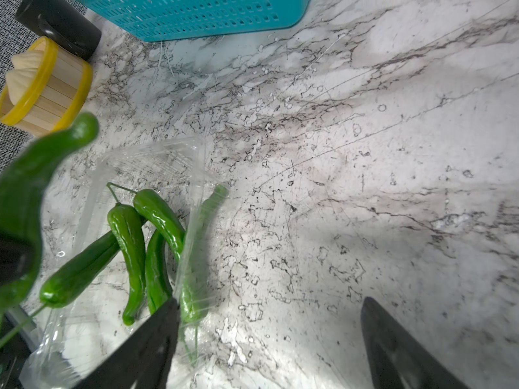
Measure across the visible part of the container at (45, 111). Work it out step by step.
Real size ≈ 15.2 cm
Edges: (22, 129), (70, 53)
Size in the image = √((70 − 22)² + (129 − 53)²) = 90 px
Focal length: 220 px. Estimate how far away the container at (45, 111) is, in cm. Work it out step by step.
Distance = focal length × real size / size in the image = 220 × 15.2 / 90 = 37.2 cm
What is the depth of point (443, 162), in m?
0.14
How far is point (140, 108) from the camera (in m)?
0.31
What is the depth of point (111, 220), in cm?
17.0
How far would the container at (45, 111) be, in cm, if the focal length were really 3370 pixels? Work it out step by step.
Distance = focal length × real size / size in the image = 3370 × 15.2 / 90 = 569.2 cm
